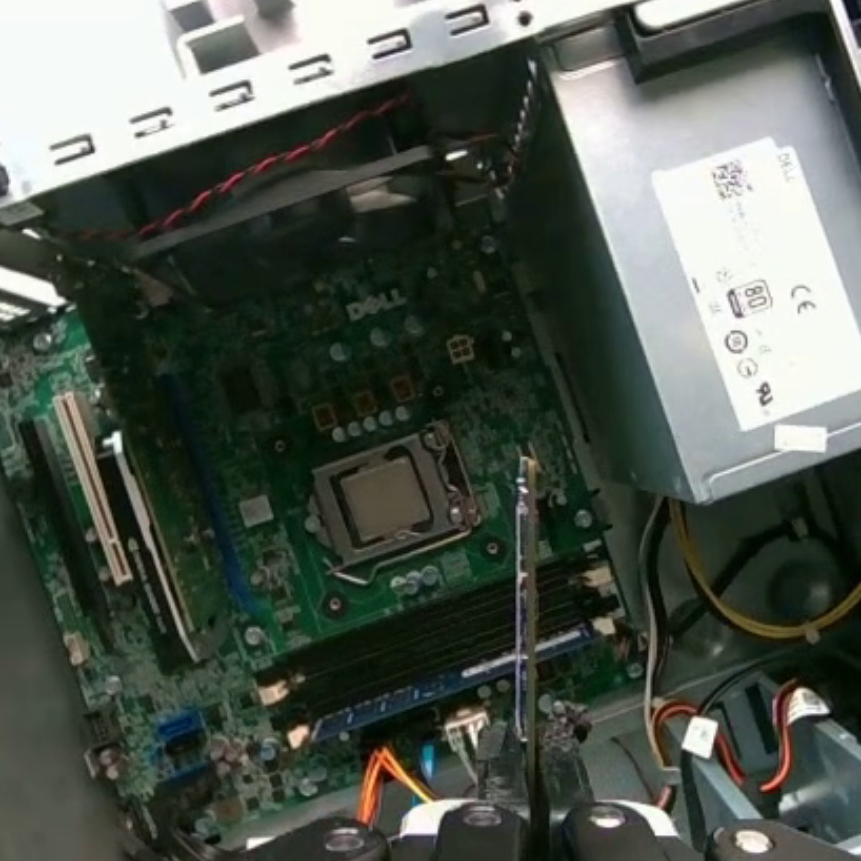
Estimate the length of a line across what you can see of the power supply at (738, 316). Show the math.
Actual span ≈ 12.0 cm
Opposite edges: (652, 77), (794, 470)
Span in pixels = sqrt((794 - 652)^2 + (470 - 77)^2) = 418 px
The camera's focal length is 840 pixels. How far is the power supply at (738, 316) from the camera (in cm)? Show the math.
Depth = focal length * actual span / span in pixels = 840 * 12.0 / 418 = 24.1 cm
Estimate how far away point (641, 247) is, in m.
0.24
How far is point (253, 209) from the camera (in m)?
0.23
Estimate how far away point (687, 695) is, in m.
0.39
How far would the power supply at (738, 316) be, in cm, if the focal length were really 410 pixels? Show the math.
Depth = focal length * actual span / span in pixels = 410 * 12.0 / 418 = 11.8 cm
